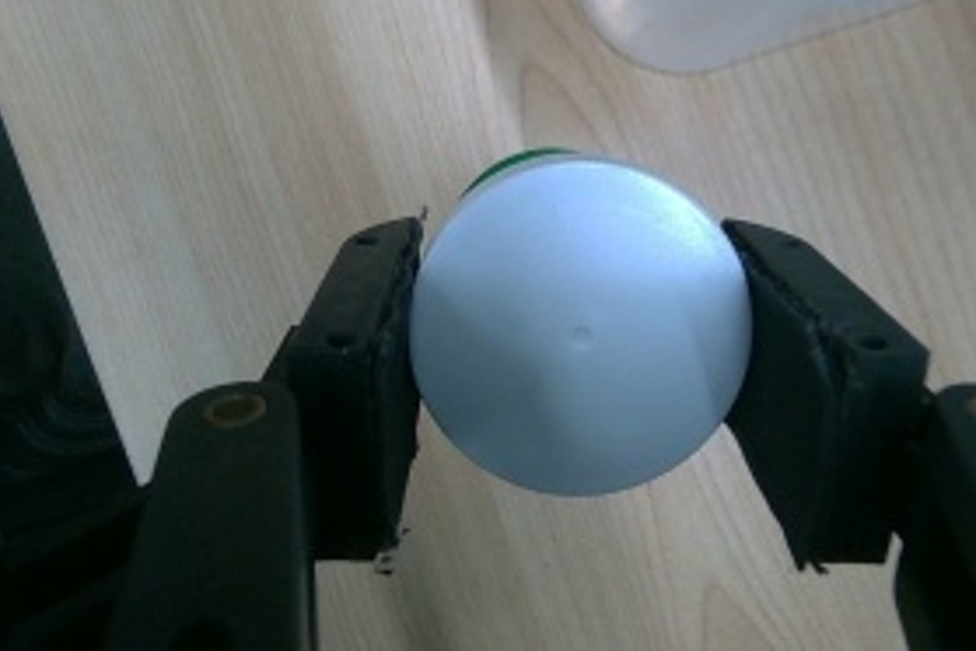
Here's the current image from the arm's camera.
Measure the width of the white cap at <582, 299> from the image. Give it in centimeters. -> 3.9 centimeters
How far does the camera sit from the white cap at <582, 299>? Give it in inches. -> 3.3 inches
